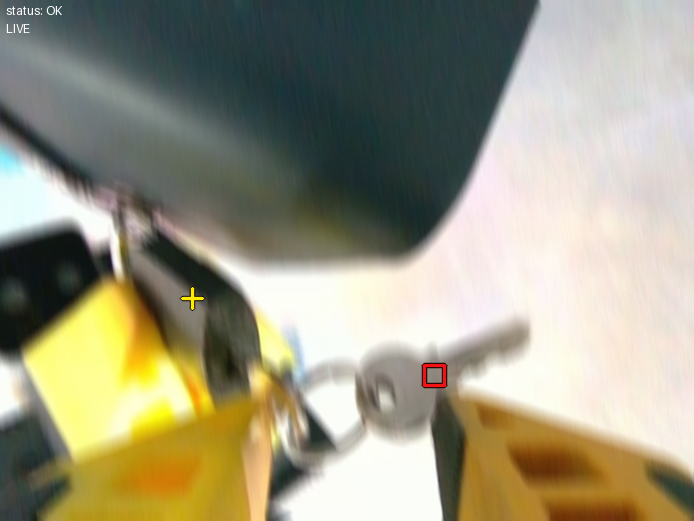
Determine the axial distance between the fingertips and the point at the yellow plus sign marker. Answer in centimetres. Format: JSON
{"answer_cm": 1.5}
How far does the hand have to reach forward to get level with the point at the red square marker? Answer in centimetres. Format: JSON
{"answer_cm": 0.8}
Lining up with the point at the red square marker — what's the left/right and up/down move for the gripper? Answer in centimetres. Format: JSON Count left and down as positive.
{"left_cm": -1.6, "down_cm": -0.4}
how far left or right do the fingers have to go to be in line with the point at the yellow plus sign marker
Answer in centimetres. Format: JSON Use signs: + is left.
{"left_cm": 3.2}
